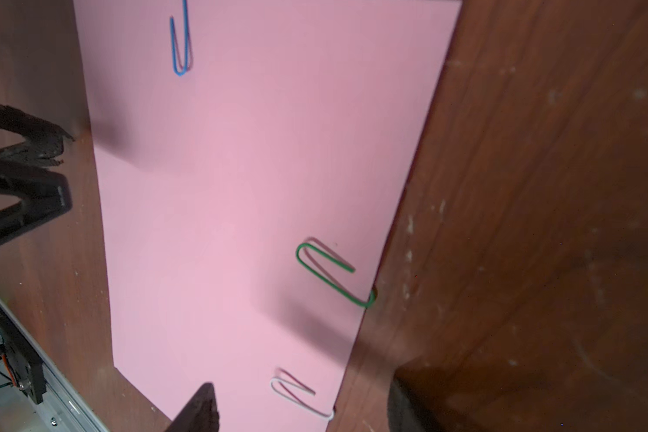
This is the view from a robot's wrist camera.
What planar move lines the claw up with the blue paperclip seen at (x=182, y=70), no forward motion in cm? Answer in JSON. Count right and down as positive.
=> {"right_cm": -4.6, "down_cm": -9.0}
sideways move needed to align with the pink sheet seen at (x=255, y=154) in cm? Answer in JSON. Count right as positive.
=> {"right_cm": -1.8}
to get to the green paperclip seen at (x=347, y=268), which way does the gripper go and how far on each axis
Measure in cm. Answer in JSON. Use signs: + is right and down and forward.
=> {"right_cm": 1.3, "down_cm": -3.7, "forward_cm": 1.7}
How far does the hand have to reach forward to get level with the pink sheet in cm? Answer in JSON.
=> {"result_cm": 3.8}
